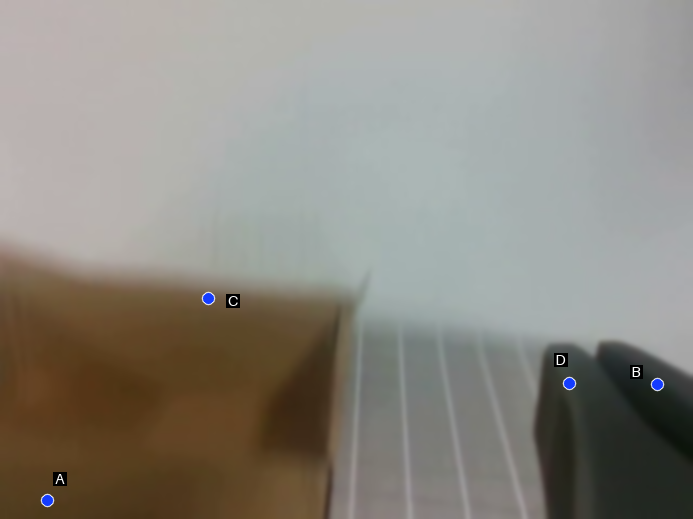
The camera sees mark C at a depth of sixty-one centimetres.
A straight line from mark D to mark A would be forty-five centimetres long.
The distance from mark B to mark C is fifty-four centimetres.
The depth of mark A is forty-six centimetres.
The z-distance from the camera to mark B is ten centimetres.
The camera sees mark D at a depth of ten centimetres.
